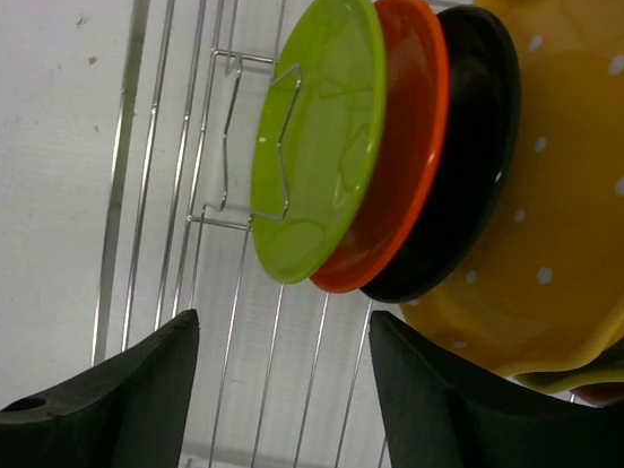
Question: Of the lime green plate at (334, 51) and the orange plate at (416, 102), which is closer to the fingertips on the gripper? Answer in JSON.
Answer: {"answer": "orange plate"}

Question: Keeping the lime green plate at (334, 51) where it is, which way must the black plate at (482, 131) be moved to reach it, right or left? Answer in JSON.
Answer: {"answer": "left"}

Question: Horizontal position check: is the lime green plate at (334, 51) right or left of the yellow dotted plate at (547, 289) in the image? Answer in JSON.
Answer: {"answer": "left"}

